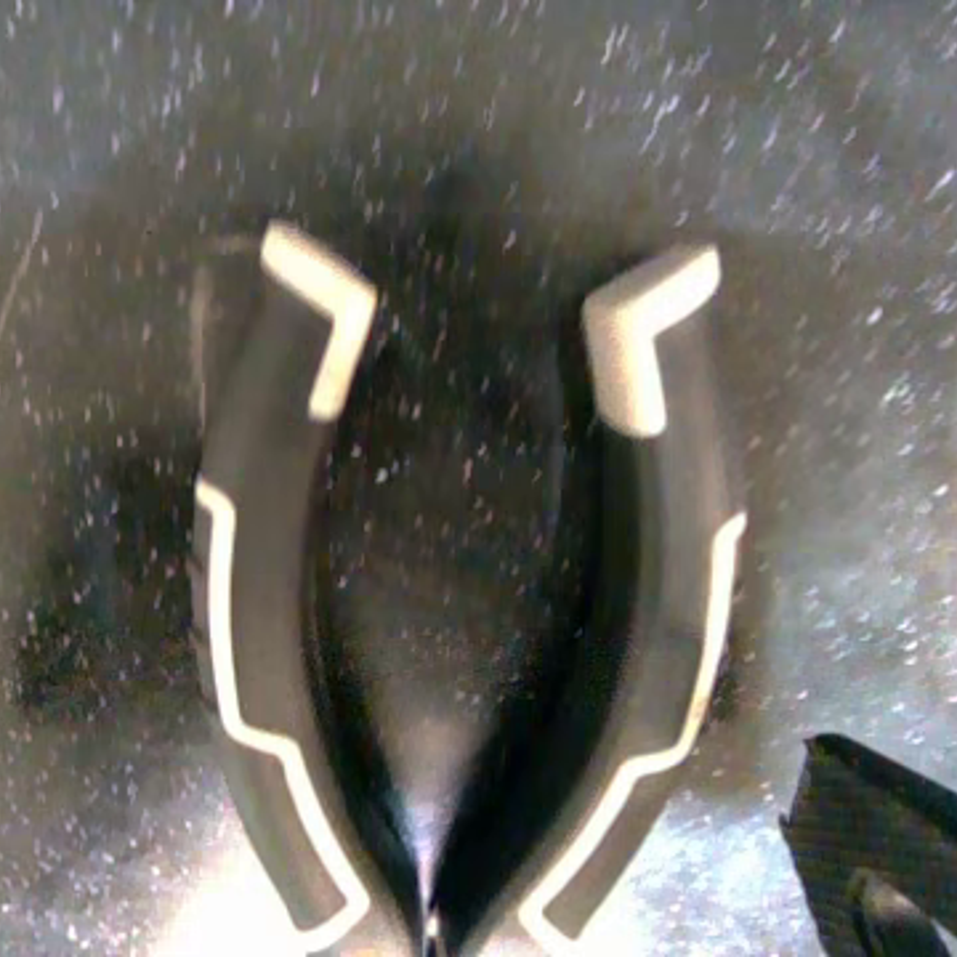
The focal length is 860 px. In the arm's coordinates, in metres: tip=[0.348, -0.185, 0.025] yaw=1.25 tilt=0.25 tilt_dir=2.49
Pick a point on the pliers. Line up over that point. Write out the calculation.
Pliers: pixel (522, 886)
Going straight down, the gripper lands at: (355, 799)
Error right in the image ≈ 0.020 m
Error up in the image ≈ -0.011 m
Image right, in the arm's axes = (cos(yaw), sin(yaw)) = (cos(1.25), sin(1.25)) = (0.315, 0.949)
Image up, in the arm's axes = (-sin(yaw), cos(yaw)) = (-0.949, 0.315)
Move = error right × image right + error up × image up = 0.020 × (0.315, 0.949) + (-0.011) × (-0.949, 0.315) = (0.017, 0.016) m
New position = tip + move = (0.348, -0.185) + (0.017, 0.016) = (0.365, -0.169) m
Length of the move = √(0.017² + 0.016²) = 0.023 m
Lined up before moving (within 0.02 m)? 0.023 ≥ 0.02, so no
